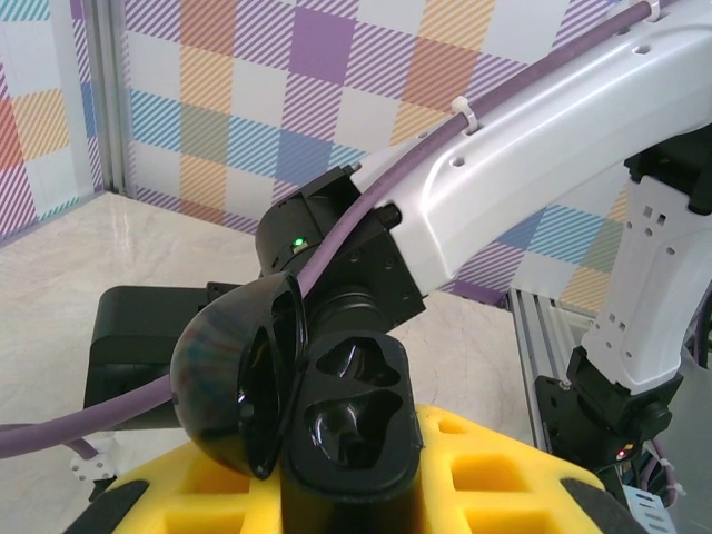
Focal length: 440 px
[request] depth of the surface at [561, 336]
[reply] 26 in.
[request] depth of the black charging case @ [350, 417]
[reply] 3 in.
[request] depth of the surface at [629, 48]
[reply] 7 in.
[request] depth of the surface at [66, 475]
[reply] 14 in.
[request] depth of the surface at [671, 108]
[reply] 8 in.
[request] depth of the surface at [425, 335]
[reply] 24 in.
